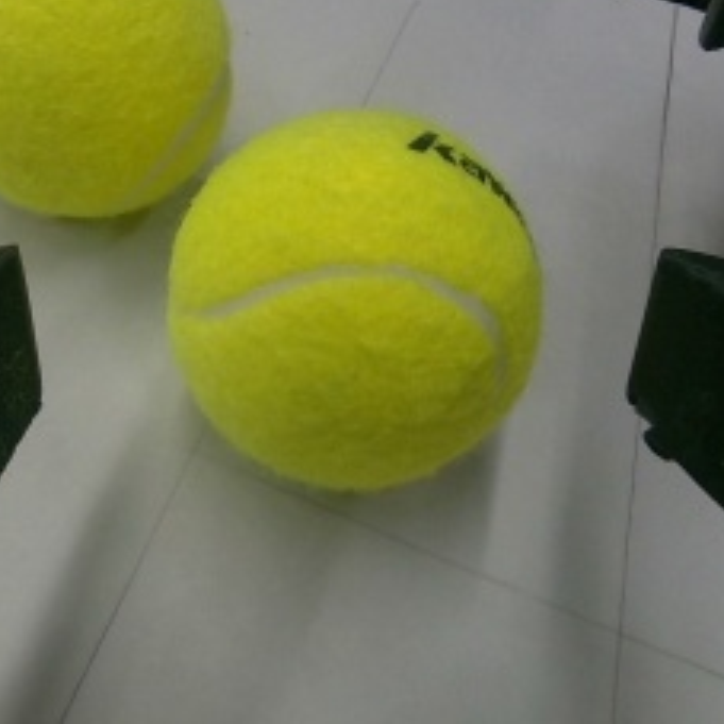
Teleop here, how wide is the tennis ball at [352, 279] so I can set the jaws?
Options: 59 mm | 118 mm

59 mm

